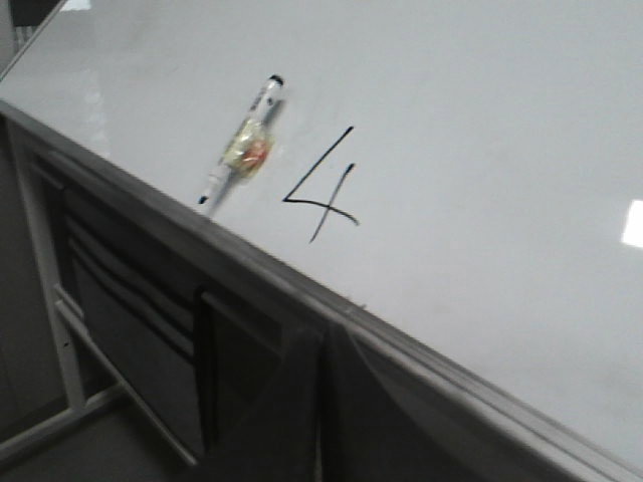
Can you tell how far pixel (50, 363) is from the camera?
Somewhere near 120.7 centimetres.
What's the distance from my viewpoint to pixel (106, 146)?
It's 57.2 centimetres away.
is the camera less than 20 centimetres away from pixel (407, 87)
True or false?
false
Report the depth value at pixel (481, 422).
The camera is 26.0 centimetres from pixel (481, 422).
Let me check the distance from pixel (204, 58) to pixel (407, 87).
roughly 26.8 centimetres
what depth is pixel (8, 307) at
109.4 centimetres, roughly.
